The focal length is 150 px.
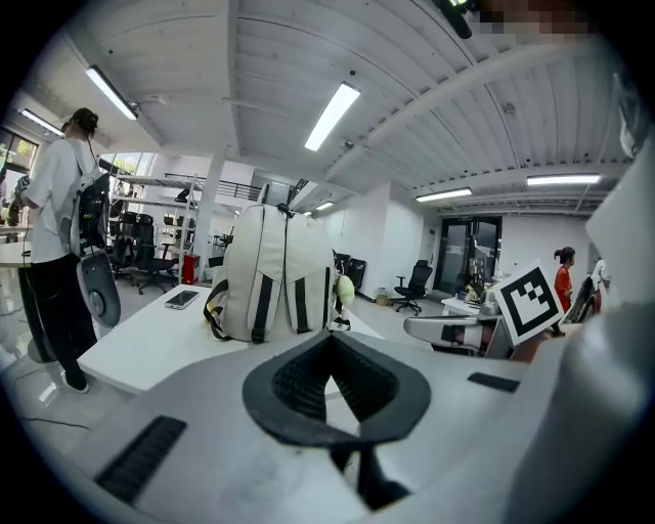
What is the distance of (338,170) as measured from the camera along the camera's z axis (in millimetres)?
2991

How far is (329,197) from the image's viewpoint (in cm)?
485.9

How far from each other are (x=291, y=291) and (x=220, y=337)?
217 millimetres

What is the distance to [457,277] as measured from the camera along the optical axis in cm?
128.4

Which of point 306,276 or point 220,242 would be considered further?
point 220,242

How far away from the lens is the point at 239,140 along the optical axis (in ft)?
7.293

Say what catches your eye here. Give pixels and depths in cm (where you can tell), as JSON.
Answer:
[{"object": "backpack", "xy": [271, 271], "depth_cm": 37.3}, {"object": "person", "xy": [56, 235]}]

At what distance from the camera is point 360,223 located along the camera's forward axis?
403.9cm

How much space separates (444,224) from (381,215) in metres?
2.768

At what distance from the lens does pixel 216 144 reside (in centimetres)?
234.2

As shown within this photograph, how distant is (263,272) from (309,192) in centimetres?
442.3

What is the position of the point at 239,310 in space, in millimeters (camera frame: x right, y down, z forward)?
(-224, 131, 346)

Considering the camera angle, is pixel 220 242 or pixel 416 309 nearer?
pixel 416 309

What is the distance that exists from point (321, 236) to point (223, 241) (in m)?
6.052

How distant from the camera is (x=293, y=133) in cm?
217.7

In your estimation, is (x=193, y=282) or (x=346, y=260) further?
(x=346, y=260)

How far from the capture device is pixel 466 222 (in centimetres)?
377.4

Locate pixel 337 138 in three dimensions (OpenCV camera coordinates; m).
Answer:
(0.137, -2.016, 2.212)
